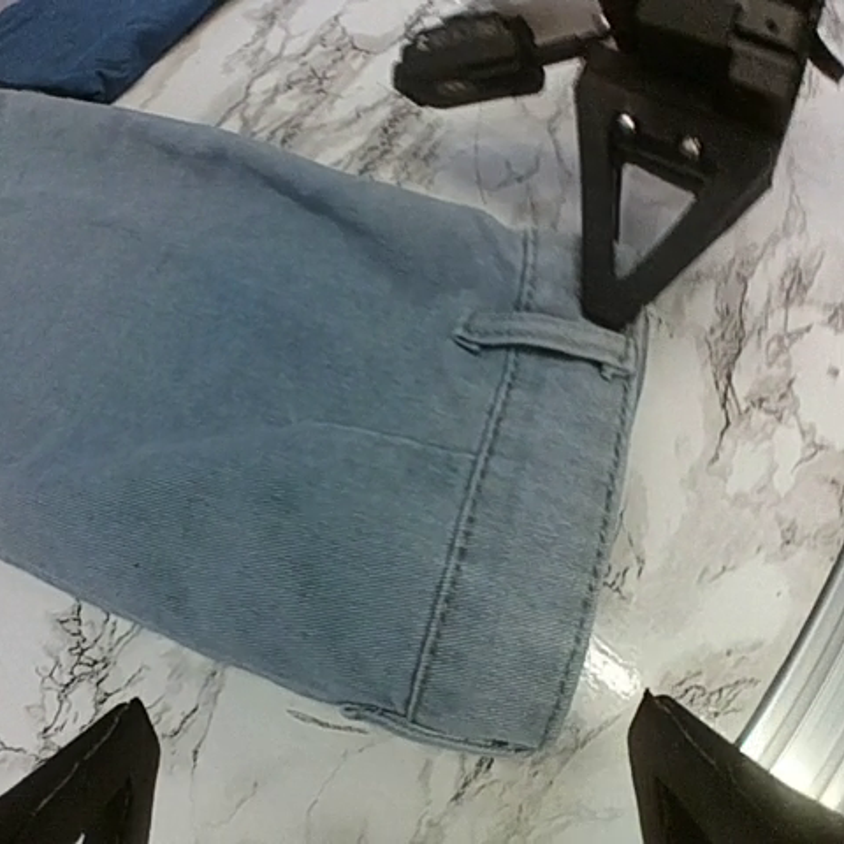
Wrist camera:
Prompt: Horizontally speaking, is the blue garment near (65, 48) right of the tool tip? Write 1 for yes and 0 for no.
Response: 0

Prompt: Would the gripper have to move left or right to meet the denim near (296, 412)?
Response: It's left for the denim near (296, 412).

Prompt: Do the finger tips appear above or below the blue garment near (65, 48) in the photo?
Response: The finger tips appear below the blue garment near (65, 48) in the photo.

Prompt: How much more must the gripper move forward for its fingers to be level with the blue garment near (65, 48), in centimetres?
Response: About 31.9 cm.

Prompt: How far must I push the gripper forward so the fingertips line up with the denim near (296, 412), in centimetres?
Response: 12.0 cm ahead.

